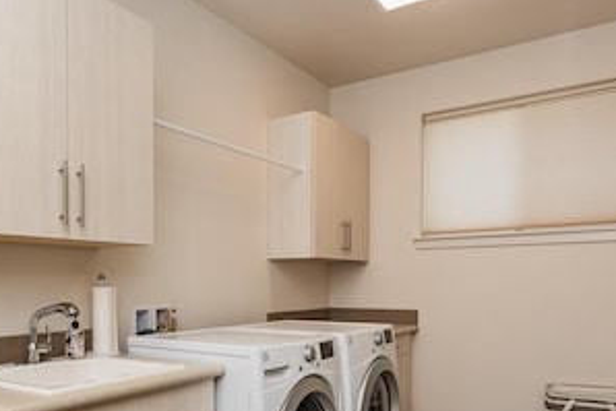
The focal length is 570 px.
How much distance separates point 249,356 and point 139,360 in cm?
43

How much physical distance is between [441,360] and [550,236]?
0.99 meters

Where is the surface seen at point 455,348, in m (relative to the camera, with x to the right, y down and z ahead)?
(0.91, 0.94, 3.95)

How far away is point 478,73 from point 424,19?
75 centimetres

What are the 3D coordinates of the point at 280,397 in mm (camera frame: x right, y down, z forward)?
(-103, 693, 2025)

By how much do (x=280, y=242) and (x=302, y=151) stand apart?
1.81 ft

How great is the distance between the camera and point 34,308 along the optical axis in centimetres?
196

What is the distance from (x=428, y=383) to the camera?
3991 mm

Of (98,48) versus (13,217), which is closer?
(13,217)

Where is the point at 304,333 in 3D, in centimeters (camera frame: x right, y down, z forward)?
(-3, 59, 265)

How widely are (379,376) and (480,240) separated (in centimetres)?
145

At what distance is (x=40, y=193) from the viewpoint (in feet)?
5.48

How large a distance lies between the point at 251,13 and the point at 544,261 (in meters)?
2.22

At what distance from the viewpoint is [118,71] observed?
205 centimetres

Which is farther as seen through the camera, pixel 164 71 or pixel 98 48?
pixel 164 71

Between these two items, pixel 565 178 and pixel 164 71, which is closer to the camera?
pixel 164 71

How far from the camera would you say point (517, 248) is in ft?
12.7

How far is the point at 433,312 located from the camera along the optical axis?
13.2 feet

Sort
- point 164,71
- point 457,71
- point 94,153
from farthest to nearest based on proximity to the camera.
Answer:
1. point 457,71
2. point 164,71
3. point 94,153

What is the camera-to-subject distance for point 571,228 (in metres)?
3.78

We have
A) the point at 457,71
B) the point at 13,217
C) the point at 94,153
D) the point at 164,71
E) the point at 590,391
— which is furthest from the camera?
the point at 457,71

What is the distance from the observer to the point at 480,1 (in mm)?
3356

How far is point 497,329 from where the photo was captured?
3851mm
